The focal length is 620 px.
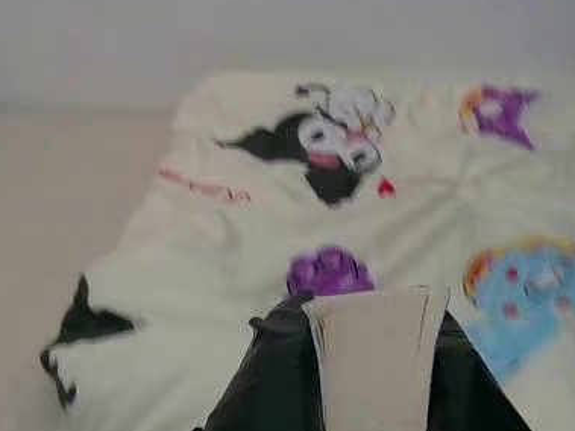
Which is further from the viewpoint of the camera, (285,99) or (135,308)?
(285,99)

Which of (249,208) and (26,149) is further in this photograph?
(26,149)

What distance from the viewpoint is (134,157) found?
0.89 meters

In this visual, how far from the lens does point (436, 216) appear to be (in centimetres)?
64.8

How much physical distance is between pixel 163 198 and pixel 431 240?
300mm

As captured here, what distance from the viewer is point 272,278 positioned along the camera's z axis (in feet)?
1.87

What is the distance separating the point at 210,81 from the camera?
2.937ft

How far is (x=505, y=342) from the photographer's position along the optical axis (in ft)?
1.30

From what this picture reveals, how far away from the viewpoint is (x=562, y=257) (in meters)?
0.58

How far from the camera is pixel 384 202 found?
0.67 meters

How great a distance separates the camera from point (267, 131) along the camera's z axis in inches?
31.64

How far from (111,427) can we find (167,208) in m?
0.29

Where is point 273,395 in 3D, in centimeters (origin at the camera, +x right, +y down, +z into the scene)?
(-0.2, 2.1, 7.0)

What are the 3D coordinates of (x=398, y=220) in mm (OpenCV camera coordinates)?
(115, 6, 641)

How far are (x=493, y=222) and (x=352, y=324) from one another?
58.8 centimetres

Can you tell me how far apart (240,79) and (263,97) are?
0.06 meters

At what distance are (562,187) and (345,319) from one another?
0.67 metres

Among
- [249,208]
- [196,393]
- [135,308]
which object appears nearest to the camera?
[196,393]

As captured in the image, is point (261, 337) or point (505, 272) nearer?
point (261, 337)

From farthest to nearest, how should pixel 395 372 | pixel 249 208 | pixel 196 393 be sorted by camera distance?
pixel 249 208
pixel 196 393
pixel 395 372

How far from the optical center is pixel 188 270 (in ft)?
1.86

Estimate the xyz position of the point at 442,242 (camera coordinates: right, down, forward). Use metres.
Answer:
(0.154, 0.026, 0.611)

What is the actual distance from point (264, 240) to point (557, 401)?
328mm
